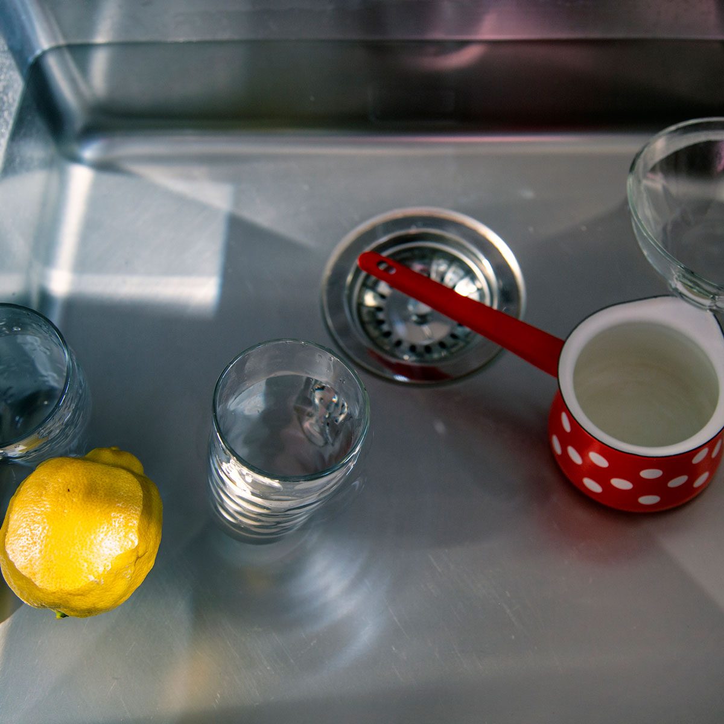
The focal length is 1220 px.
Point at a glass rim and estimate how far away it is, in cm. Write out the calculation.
Location: (293, 478)
Endpoints: (213, 390), (365, 435)
Span in the image = √((365 - 213)² + (435 - 390)²) = 159 px
Actual span ≈ 7.2 cm
Depth = focal length · actual span / span in the image = 1220 · 7.2 / 159 = 55.2 cm
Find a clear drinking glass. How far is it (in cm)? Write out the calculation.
Location: (283, 437)
Endpoints: (245, 538), (318, 345)
Span in the image = √((318 - 245)² + (538 - 345)²) = 206 px
Actual span ≈ 10.2 cm
Depth = focal length · actual span / span in the image = 1220 · 10.2 / 206 = 60.4 cm
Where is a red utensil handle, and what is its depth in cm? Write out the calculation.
Location: (468, 312)
Endpoints: (359, 256), (557, 358)
Span in the image = √((557 - 359)² + (358 - 256)²) = 223 px
Actual span ≈ 11.1 cm
Depth = focal length · actual span / span in the image = 1220 · 11.1 / 223 = 60.7 cm
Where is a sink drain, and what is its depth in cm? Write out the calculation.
Location: (409, 320)
Endpoints: (330, 333), (511, 253)
Span in the image = √((511 - 330)² + (333 - 253)²) = 198 px
Actual span ≈ 10.8 cm
Depth = focal length · actual span / span in the image = 1220 · 10.8 / 198 = 66.5 cm
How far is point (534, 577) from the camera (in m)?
0.60
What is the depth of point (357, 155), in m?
0.71
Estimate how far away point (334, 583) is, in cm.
60.5
